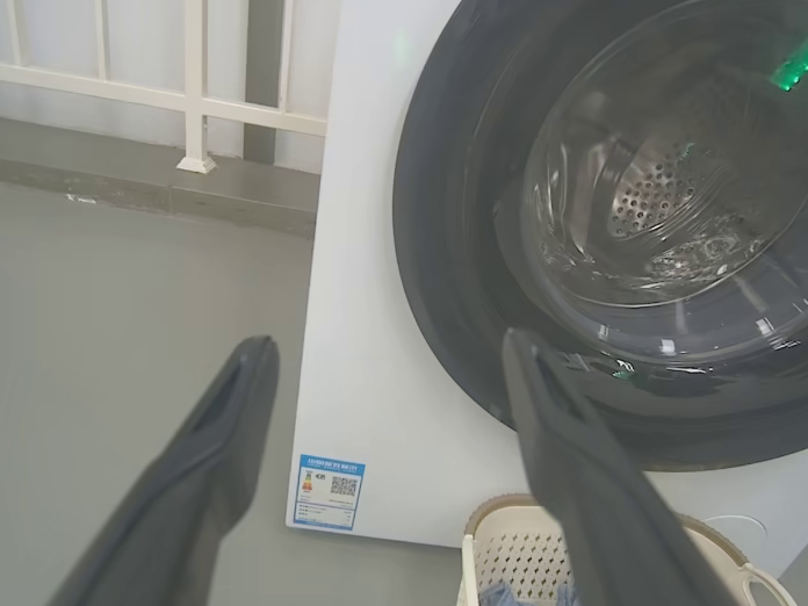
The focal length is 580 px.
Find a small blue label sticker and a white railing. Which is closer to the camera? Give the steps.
Small blue label sticker: pixel (327, 495), depth ≈ 57.7 cm
White railing: pixel (182, 98), depth ≈ 117.6 cm
Depths: 57.7 < 117.6
Closer to the camera: small blue label sticker
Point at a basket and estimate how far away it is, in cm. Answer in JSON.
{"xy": [513, 533], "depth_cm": 56.8}
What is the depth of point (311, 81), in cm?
116.8
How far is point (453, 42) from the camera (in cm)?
36.3
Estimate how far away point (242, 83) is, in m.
1.183
